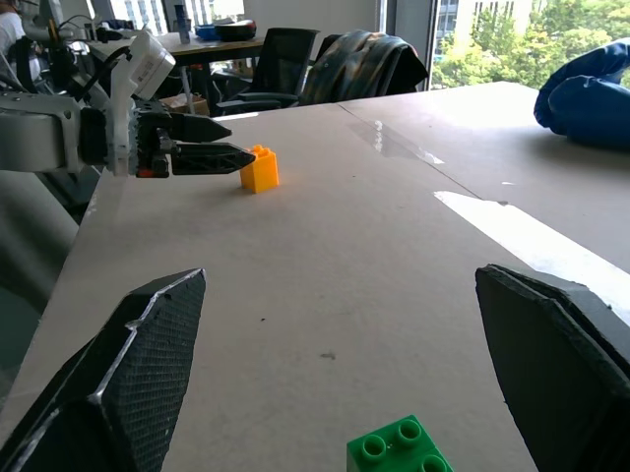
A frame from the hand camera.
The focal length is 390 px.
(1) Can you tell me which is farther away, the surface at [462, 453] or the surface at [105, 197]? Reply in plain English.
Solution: That's the surface at [105, 197].
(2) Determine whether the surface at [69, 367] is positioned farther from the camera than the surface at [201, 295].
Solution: No.
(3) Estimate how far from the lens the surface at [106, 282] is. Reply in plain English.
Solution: Roughly 303 millimetres.
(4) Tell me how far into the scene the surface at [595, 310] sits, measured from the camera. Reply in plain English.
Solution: Close to 68 millimetres.
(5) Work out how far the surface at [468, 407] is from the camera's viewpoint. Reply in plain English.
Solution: About 199 millimetres from the camera.
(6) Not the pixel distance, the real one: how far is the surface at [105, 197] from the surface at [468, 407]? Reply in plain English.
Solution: Looks like 409 millimetres.
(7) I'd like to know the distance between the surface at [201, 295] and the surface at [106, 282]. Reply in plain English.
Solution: That's roughly 243 millimetres.
